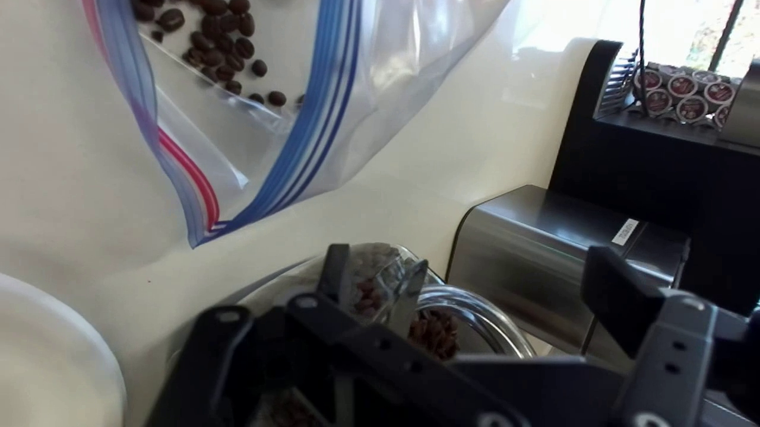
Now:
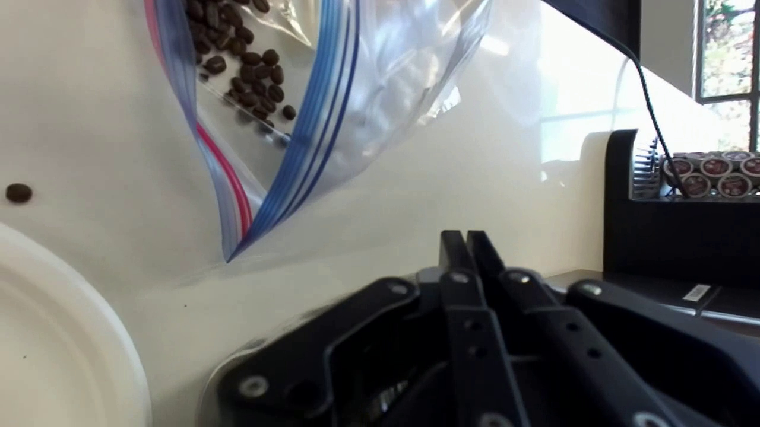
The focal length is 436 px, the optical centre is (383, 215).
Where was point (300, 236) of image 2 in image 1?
hidden
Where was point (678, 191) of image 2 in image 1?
[640, 104]
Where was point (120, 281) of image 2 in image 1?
[79, 272]
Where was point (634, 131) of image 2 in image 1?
[618, 46]
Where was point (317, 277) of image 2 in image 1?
[281, 233]
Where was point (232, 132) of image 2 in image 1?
[191, 100]
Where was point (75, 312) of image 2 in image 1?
[37, 323]
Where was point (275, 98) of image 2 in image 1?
[243, 54]
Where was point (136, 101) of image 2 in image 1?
[74, 77]
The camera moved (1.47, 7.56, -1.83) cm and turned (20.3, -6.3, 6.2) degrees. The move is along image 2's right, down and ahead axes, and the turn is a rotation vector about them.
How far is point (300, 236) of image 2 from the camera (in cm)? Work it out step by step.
In image 1: hidden, so can't triangulate
Estimated depth ≈ 27.6 cm
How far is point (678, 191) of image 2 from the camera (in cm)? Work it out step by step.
In image 1: (640, 104)
Lens distortion: small
With the camera's turn undone = (640, 104) rotated by (-20.3, 6.3, -6.2) degrees = (692, 228)
Shift in y = 228 - 191 = 37 px
Pixels from centre = 228 - 215 = 13 px
Depth = (focal length × move down - pixels from centre × move ahead) / shift = (436 × 7.56 - 13 × (-1.83)) / 37 = (3296.16 - (-23.79)) / 37 = 3319.95 / 37 = 89.7 cm
